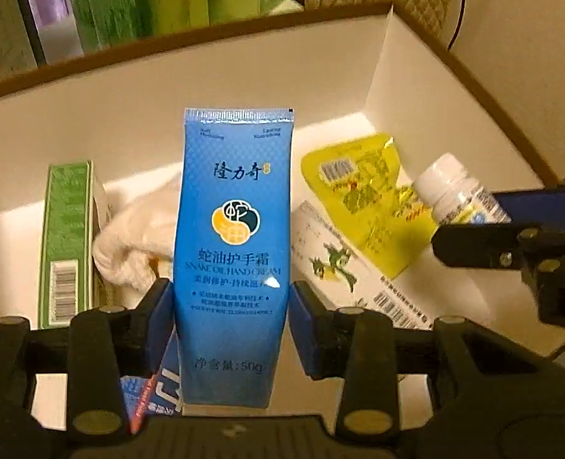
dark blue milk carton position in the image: Dark blue milk carton not visible.
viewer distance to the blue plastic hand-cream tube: 5 in.
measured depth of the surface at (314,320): 4 in.
